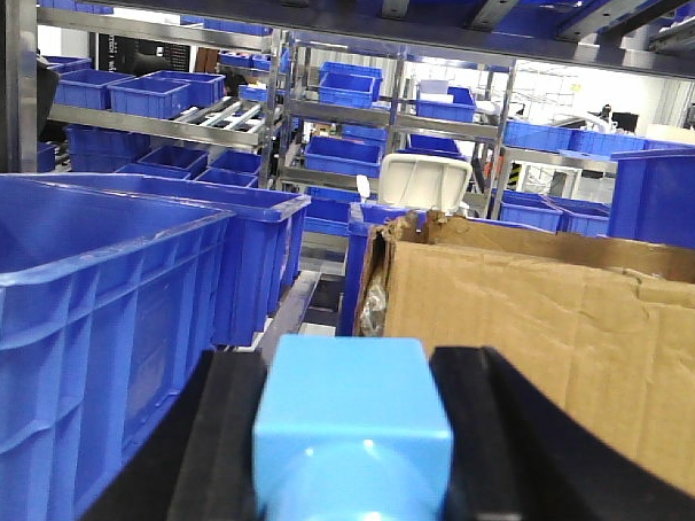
The surface at 318,17 from the surface at 8,170, distance, in mm? Roughly is fine.
559
Under 100 mm from the camera, the surface at 126,491? True or false?
true
As seen in the photo, which lies farther from the camera: the surface at 241,429 or the surface at 195,309?
surface at 195,309
Give the depth of the surface at 8,170 relative to the camera. Measure in mm. Roughly is fine.
898
I need to know: is the surface at 226,335 over 1600 mm from the camera? True or false?
false
How far is the surface at 156,463 from where the picture was taken, in mm? Roughly is fine.
81
I need to know: is the surface at 318,17 over 490 mm from the camera? True or false?
true
